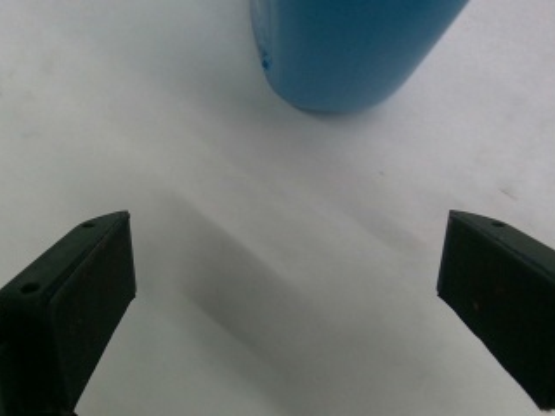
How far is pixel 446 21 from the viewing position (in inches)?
2.76

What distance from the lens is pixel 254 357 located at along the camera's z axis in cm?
11.8

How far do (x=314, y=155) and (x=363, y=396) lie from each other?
76 millimetres

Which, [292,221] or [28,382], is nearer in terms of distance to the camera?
[28,382]

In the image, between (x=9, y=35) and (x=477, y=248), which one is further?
(x=9, y=35)

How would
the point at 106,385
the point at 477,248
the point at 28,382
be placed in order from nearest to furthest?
the point at 28,382
the point at 477,248
the point at 106,385

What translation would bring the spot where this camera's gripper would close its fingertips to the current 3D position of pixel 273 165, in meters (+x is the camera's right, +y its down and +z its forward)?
(-0.003, -0.020, 0.010)

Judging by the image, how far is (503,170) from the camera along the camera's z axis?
12.1cm

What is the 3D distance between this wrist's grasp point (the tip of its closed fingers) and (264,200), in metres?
0.014

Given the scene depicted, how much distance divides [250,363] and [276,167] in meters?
0.063

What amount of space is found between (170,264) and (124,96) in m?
0.059

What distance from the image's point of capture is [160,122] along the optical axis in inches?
4.88

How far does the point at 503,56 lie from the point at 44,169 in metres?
0.156

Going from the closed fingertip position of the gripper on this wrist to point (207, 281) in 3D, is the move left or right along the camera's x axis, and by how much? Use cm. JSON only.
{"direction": "left", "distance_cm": 2.4}

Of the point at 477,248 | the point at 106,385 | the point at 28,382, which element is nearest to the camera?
the point at 28,382

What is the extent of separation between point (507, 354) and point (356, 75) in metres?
0.066

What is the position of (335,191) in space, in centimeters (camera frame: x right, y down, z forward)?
(1.8, -0.5, 12.1)

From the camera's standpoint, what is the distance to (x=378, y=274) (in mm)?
119

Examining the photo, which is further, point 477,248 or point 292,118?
point 292,118

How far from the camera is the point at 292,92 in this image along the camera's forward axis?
0.108m

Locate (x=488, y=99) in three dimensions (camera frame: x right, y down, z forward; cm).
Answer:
(6.6, -3.4, 12.3)

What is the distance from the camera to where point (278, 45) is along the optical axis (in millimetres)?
87

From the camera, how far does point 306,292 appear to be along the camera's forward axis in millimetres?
119

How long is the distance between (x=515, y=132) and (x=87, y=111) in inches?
5.50

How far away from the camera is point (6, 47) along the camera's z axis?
126mm

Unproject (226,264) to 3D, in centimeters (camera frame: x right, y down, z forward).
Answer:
(-1.7, 1.8, 12.0)

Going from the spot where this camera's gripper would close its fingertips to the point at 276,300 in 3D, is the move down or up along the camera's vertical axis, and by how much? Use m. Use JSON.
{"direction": "down", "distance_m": 0.023}
